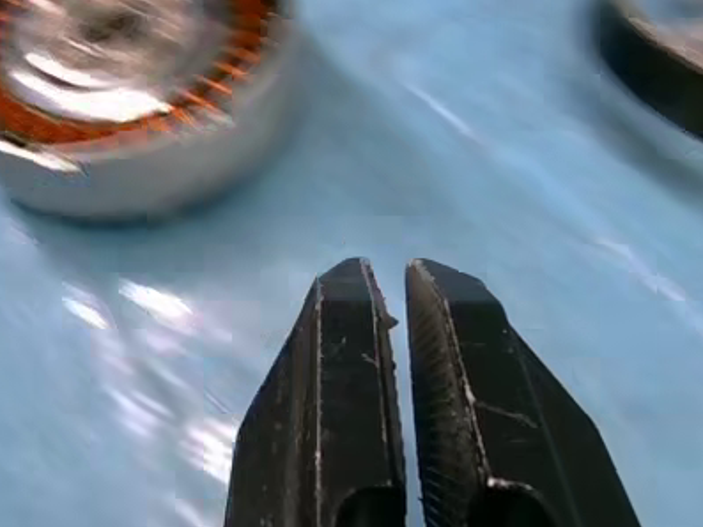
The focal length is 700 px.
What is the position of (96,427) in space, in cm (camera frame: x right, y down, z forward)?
(-5.2, 3.4, 14.2)

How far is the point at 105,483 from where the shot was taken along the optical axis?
13.7cm

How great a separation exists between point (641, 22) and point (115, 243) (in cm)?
13.7

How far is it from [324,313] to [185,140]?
0.275 feet

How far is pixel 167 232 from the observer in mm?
165

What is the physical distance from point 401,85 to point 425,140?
0.02 metres

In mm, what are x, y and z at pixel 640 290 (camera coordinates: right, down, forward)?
(64, 6, 161)

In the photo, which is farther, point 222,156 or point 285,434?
point 222,156

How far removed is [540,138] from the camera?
0.604 ft

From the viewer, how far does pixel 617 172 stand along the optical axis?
0.18 meters

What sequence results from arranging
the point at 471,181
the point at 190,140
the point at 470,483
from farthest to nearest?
the point at 471,181 → the point at 190,140 → the point at 470,483

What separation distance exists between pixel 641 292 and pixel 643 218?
0.02 m

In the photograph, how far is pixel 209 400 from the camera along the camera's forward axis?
0.14 m

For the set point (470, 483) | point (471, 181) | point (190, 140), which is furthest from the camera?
point (471, 181)

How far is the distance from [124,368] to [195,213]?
41mm

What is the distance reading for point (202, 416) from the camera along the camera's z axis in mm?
144

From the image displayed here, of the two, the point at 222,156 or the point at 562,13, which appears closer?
the point at 222,156

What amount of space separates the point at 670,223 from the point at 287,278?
0.09 meters

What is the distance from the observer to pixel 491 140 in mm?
183

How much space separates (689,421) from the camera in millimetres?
145

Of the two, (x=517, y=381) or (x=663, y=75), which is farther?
(x=663, y=75)

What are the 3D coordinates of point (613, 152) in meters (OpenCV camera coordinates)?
(0.067, -0.029, 0.182)

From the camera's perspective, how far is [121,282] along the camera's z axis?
0.16m
